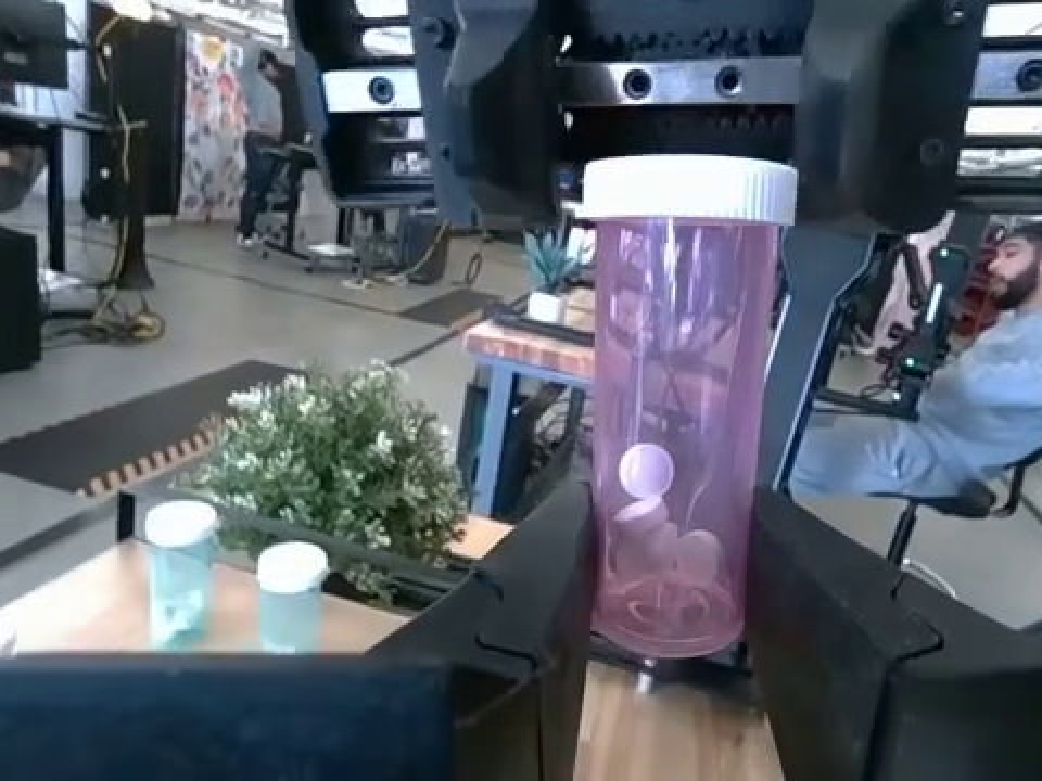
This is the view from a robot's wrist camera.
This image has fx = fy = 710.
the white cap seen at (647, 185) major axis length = 0.027 m
